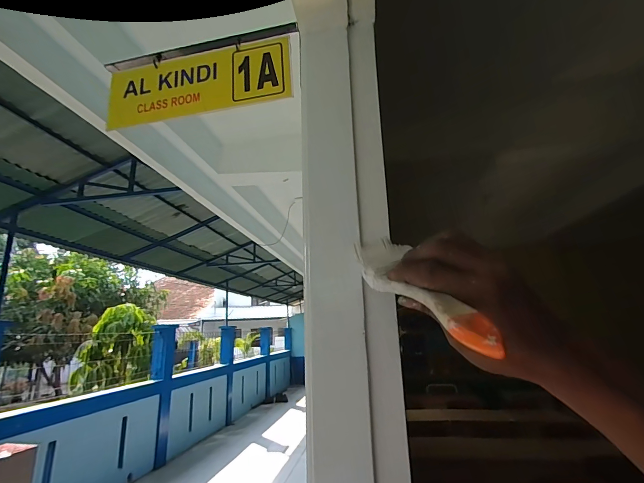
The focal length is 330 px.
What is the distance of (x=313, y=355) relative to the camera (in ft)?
1.177

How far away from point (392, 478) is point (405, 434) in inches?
1.61

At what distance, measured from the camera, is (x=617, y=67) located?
16.94 inches

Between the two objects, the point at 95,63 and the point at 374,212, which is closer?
the point at 374,212

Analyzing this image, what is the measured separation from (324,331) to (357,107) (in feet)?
0.940

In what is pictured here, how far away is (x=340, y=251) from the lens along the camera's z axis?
0.382 m

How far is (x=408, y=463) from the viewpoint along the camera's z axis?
324 mm

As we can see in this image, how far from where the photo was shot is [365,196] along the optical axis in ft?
1.326

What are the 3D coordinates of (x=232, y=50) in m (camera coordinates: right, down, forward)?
(-0.141, -0.302, 0.524)

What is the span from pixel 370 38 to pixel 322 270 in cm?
33.6

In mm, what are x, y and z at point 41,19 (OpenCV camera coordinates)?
(-1386, -1100, 1644)

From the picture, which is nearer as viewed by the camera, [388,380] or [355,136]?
[388,380]

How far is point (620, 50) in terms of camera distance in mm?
421

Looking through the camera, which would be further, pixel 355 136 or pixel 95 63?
pixel 95 63

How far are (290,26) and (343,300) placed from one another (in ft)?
1.407

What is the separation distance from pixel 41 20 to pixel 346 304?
2229 millimetres

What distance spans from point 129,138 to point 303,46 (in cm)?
242.3

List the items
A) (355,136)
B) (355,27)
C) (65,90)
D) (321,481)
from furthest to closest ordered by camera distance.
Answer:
(65,90) → (355,27) → (355,136) → (321,481)

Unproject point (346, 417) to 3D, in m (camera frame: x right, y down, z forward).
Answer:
(0.025, 0.179, 0.337)

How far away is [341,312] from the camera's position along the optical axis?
36.6 cm

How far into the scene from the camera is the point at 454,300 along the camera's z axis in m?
0.242

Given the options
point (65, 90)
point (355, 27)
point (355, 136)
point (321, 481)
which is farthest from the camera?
point (65, 90)

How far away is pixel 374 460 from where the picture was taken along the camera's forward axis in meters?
0.328
